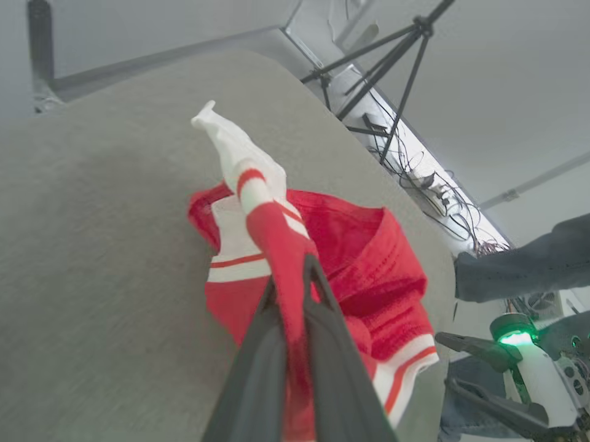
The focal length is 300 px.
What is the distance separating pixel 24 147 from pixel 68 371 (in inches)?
6.14

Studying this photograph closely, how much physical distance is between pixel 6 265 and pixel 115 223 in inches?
2.51

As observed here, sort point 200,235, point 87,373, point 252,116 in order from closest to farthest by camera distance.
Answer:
point 87,373 → point 200,235 → point 252,116

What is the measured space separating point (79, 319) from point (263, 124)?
0.26 meters

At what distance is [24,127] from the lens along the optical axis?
0.21 meters

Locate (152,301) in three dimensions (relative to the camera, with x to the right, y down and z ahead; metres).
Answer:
(-0.097, 0.055, 0.207)

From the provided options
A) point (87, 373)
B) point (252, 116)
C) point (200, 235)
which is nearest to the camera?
point (87, 373)

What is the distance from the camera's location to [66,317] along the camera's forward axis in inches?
7.04

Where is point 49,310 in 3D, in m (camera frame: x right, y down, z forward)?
(-0.144, 0.053, 0.176)

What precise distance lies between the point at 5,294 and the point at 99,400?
0.264 ft

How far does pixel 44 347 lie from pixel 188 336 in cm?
8.1

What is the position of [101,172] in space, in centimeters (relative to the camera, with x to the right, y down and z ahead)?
(-14.7, -3.7, 22.7)

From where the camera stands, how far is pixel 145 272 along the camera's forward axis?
0.21m

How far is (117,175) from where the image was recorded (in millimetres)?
233

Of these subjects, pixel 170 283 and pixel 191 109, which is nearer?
pixel 170 283

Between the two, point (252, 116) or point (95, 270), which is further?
point (252, 116)

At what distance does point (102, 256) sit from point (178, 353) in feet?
0.27

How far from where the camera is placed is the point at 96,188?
8.68 inches

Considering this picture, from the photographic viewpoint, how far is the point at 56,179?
0.686ft

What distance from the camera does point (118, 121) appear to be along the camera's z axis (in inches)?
10.07

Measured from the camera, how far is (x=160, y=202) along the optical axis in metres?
0.24

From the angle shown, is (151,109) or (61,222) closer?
(61,222)

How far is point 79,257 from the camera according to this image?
196mm
